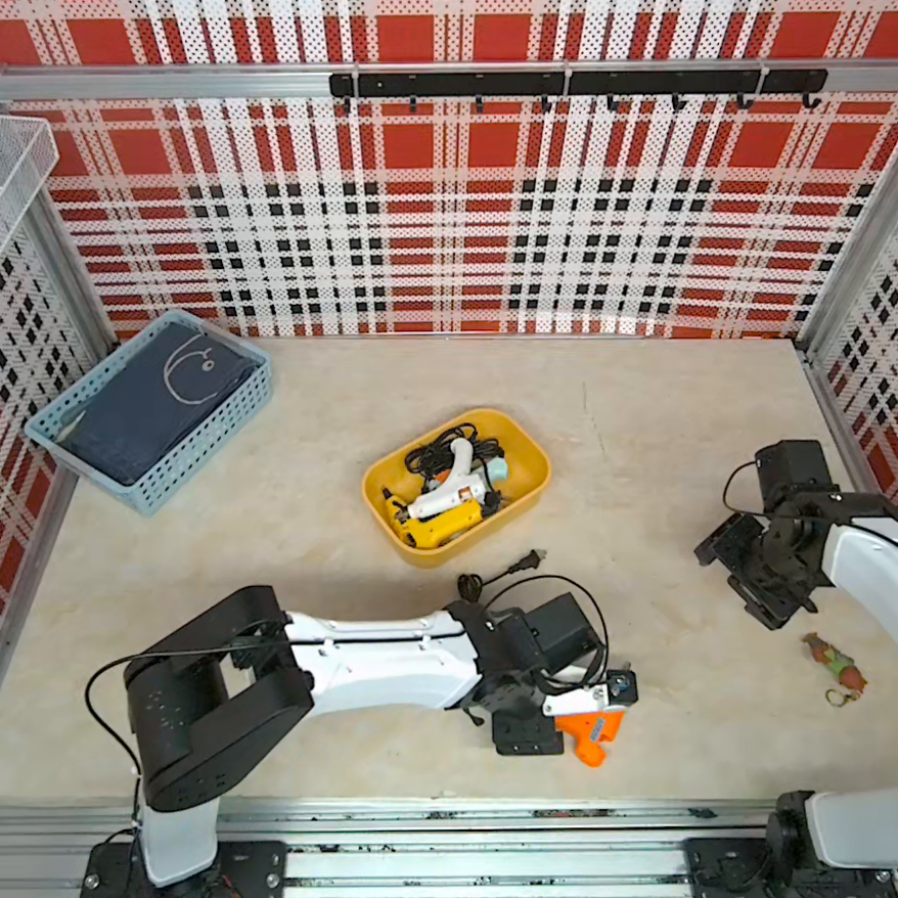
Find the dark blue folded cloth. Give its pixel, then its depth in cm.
(182, 371), 109.3 cm
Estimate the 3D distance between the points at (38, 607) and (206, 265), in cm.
54.9
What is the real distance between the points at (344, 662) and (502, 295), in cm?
83.8
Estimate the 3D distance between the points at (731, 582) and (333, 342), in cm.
74.0
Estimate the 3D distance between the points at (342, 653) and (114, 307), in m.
0.916
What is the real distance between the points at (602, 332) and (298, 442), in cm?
55.4
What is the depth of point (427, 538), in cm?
97.0
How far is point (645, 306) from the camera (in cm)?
125.6
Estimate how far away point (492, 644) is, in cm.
62.6
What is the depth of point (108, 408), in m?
1.095
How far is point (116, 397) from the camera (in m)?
1.096
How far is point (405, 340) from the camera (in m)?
1.271
